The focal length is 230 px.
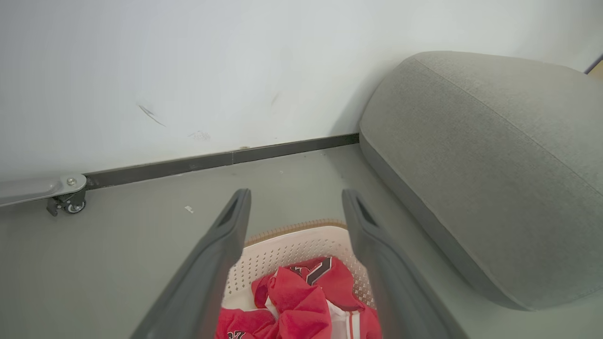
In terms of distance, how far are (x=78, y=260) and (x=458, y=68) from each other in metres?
0.822

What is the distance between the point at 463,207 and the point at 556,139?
7.13 inches

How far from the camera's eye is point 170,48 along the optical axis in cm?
38.0

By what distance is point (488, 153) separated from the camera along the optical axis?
39.5 cm

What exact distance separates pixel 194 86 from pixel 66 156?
282 millimetres

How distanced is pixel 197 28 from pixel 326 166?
18.64 inches

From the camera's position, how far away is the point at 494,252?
407 millimetres

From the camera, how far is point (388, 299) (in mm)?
62

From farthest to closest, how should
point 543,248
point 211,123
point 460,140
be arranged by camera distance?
1. point 211,123
2. point 460,140
3. point 543,248

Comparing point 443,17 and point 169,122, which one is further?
point 443,17

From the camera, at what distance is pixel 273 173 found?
64.1cm

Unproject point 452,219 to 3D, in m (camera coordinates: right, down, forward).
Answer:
(0.314, 0.118, 0.471)

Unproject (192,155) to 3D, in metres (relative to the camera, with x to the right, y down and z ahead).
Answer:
(-0.266, -0.019, 0.568)

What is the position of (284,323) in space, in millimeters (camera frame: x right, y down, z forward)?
(-21, 208, 294)

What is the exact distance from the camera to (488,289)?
0.447 metres

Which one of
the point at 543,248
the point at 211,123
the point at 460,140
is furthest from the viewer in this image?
the point at 211,123

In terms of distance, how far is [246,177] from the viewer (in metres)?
0.615

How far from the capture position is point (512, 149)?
1.211 feet

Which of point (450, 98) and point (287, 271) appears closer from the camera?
point (287, 271)

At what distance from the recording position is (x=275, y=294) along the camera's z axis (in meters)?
0.350

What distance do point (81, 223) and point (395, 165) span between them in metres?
0.704

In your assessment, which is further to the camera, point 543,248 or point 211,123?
point 211,123

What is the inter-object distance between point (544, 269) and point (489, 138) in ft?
0.741
